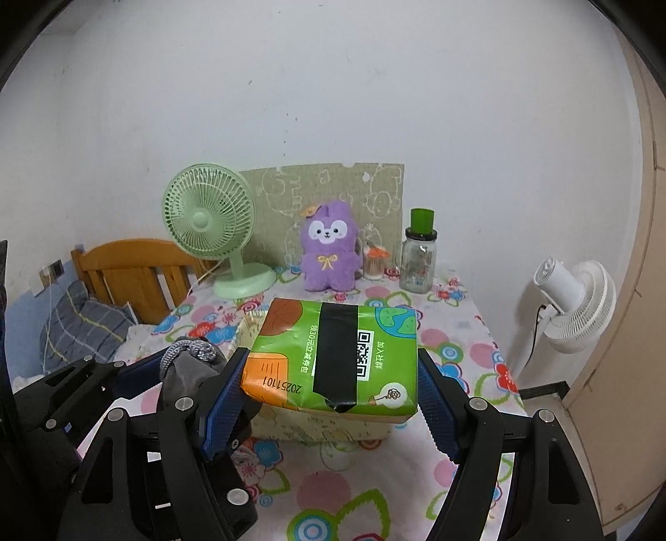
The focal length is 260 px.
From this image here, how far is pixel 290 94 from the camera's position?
0.52 metres

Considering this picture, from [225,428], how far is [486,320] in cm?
87.5

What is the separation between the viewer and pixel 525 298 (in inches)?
27.06

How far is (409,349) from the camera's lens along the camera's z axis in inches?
4.01

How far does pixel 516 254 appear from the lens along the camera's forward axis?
0.63 meters

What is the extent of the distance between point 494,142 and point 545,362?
38.03 inches

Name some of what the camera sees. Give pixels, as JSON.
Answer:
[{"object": "white fan", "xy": [574, 300]}]

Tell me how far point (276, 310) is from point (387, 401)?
0.07m

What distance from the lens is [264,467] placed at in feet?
0.79

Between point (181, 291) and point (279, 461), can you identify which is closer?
point (279, 461)

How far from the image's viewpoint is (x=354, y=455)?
25.5 cm

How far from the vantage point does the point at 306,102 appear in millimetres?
525

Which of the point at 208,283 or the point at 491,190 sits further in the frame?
the point at 208,283

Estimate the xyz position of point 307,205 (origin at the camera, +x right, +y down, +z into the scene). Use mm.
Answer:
(-63, -212, 658)

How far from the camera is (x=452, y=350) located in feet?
1.31

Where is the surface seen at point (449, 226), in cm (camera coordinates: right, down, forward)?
(32.0, -16.0, 63.0)

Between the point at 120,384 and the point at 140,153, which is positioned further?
the point at 140,153
